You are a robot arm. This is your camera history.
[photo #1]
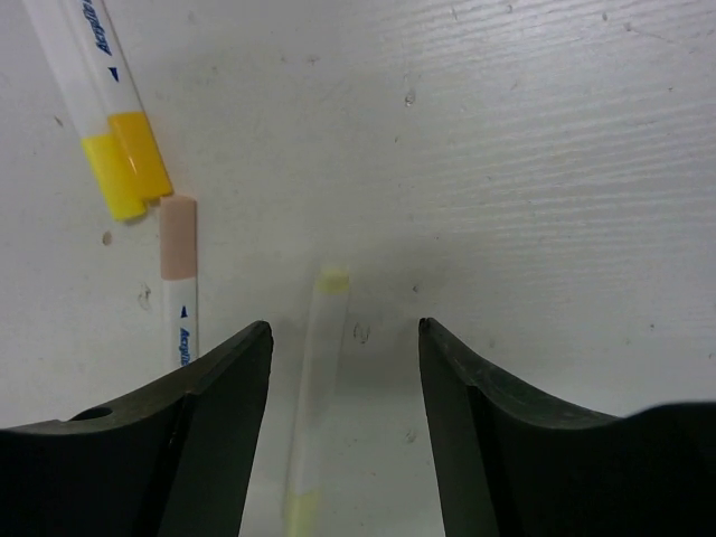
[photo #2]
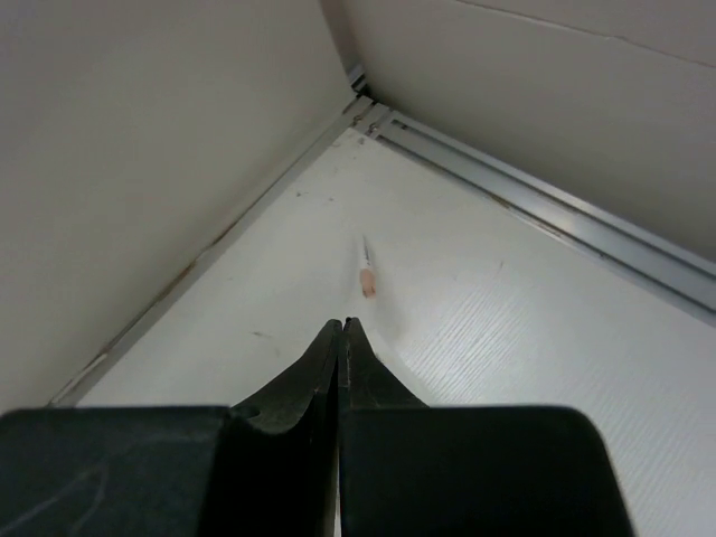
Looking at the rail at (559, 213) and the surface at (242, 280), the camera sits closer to the rail at (559, 213).
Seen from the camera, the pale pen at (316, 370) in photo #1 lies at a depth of 171 mm.
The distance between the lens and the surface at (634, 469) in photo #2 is 325 mm.
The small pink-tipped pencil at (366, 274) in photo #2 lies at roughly 463 mm from the camera.
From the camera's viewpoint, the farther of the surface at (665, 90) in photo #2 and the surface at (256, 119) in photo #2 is the surface at (256, 119) in photo #2.
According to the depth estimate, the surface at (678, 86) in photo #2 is 303 mm from the camera.
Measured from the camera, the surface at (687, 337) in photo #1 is 145 mm away.
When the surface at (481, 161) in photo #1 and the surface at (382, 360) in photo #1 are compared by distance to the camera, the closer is the surface at (481, 161) in photo #1.
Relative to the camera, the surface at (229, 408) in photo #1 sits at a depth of 103 mm.
